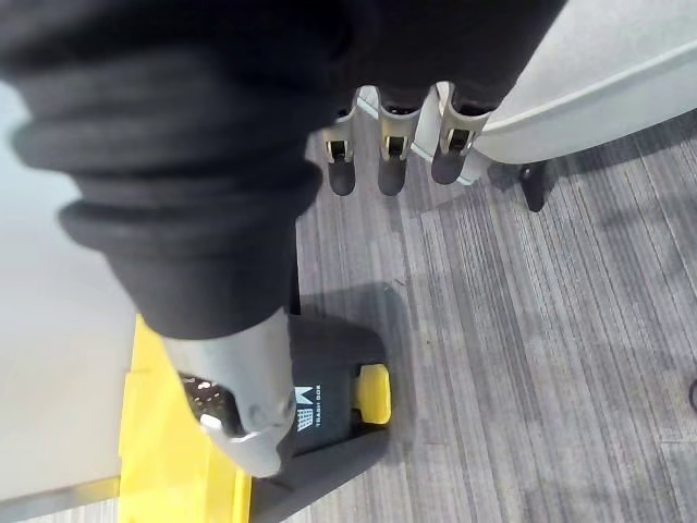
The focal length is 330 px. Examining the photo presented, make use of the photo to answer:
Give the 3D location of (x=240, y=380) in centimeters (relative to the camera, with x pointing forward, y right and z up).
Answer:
(6.7, -2.0, -2.2)

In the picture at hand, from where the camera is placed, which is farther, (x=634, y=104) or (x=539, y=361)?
(x=539, y=361)

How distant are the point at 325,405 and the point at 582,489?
40.2 cm

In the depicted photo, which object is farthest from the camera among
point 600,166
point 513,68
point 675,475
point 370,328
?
point 370,328

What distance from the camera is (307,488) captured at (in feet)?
1.58

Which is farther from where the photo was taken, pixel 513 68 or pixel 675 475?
pixel 675 475

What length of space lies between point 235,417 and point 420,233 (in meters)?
0.72

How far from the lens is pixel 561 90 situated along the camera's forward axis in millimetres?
276

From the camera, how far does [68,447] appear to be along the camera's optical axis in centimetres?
52.7

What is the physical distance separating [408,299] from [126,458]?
0.61 meters

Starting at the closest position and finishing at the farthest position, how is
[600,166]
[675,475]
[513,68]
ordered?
[513,68] < [675,475] < [600,166]

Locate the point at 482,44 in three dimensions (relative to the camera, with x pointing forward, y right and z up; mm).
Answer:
(61, 27, 43)

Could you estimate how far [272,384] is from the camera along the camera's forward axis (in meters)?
0.07

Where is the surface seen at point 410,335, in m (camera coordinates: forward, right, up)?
(0.727, 0.158, -0.137)

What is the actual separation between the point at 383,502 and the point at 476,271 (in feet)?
1.71

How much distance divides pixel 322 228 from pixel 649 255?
2.414 ft

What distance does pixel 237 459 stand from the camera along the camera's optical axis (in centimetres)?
8.7

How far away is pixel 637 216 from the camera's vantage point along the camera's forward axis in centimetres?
50.0

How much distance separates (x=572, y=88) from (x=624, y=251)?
357 millimetres

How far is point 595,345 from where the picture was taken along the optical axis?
0.50m

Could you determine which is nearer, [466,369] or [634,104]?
[634,104]

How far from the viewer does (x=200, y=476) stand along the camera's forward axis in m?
0.39

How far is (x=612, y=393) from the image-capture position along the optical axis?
1.566ft
